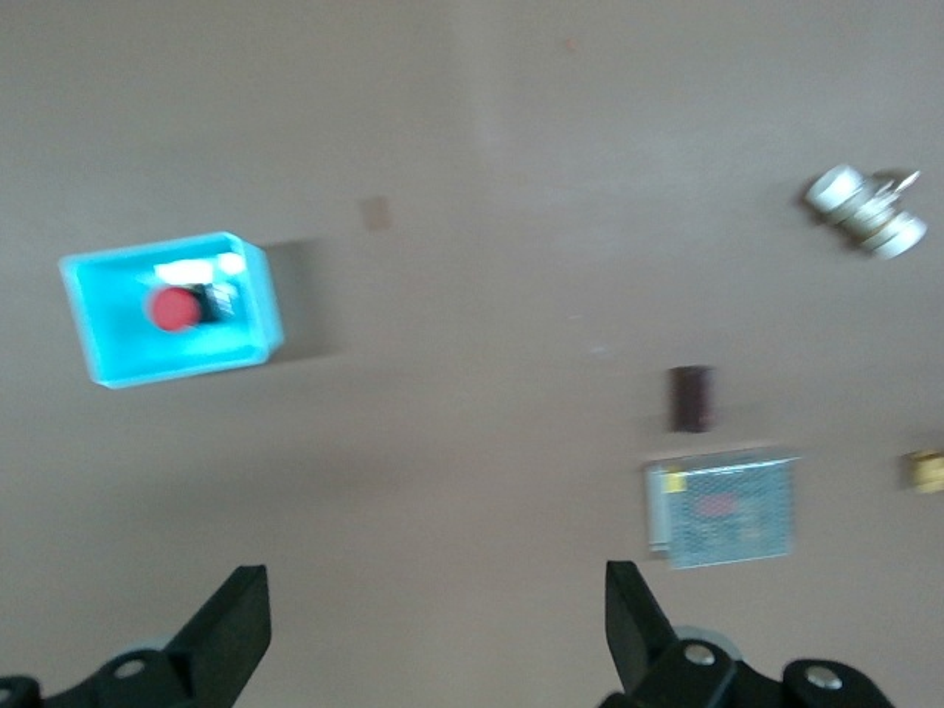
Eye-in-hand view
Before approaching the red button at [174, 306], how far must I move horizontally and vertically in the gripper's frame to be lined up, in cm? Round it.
It's 24cm left and 8cm up in the gripper's frame.

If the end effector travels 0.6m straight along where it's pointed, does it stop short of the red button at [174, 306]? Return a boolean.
False

